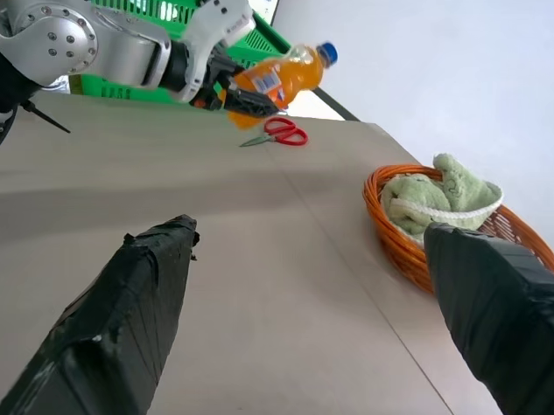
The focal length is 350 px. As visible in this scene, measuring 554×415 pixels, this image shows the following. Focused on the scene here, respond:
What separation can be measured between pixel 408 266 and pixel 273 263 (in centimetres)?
15.9

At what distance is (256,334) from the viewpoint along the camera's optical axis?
12.39 inches

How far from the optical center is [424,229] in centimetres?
44.4

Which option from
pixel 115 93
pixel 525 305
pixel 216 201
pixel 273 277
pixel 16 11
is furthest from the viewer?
pixel 115 93

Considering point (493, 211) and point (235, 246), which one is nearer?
point (235, 246)

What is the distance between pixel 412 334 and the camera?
369 mm

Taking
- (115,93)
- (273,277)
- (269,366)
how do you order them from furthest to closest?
(115,93) > (273,277) > (269,366)

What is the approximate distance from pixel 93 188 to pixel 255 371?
27.2cm

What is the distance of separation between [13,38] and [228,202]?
26.7 centimetres

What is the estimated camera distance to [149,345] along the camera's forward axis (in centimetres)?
6.9

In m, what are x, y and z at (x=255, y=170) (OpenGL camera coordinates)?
(-0.032, 0.055, -0.520)

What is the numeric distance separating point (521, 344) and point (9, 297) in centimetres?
33.8

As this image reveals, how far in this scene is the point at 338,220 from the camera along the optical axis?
483 mm

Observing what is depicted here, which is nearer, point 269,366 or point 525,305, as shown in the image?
point 525,305

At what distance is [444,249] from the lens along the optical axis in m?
0.091

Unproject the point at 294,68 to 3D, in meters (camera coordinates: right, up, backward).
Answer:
(0.020, 0.160, -0.393)

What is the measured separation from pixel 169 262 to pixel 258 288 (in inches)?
11.19

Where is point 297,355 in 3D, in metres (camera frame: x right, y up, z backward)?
(0.019, -0.135, -0.311)

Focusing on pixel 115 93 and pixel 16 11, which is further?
pixel 115 93

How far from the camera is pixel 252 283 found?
1.171 ft

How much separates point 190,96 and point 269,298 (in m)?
0.219

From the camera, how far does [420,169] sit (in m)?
0.524

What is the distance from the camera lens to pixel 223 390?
0.884 feet
